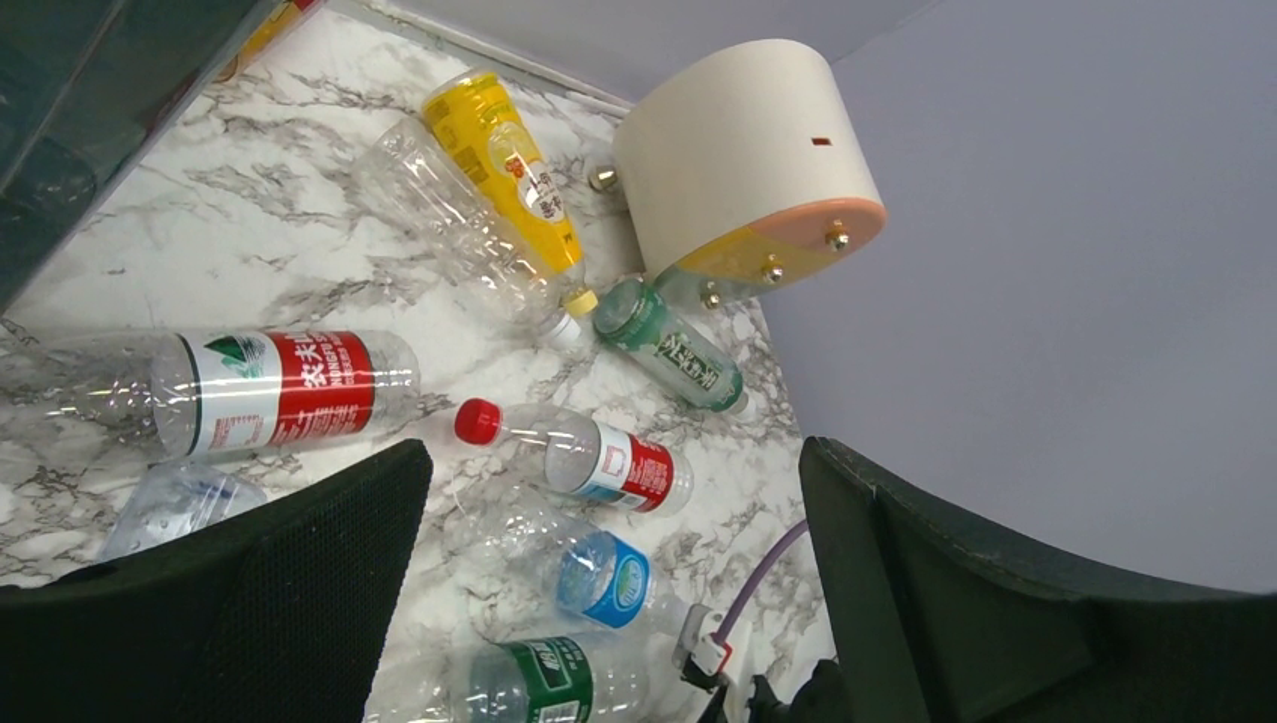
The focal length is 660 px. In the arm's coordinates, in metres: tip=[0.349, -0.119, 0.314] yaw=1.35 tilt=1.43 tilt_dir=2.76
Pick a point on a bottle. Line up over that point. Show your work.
Bottle: at (579, 458)
Spot straight below the gripper: (183, 596)
Error right in the picture ≈ 0.223 m
Error up in the picture ≈ 0.122 m
Picture right, in the arm's axes = (cos(yaw), sin(yaw)) = (cos(1.35), sin(1.35)) = (0.219, 0.976)
Picture up, in the arm's axes = (-sin(yaw), cos(yaw)) = (-0.976, 0.219)
Move = error right · picture right + error up · picture up = 0.223 · (0.219, 0.976) + 0.122 · (-0.976, 0.219) = (-0.070, 0.244) m
Goal = tip + move = (0.349, -0.119) + (-0.070, 0.244) = (0.279, 0.125) m
Length of the move = √((-0.070)² + 0.244²) = 0.254 m
Lined up to begin with (within 0.02 m)? 0.254 ≥ 0.02, so no
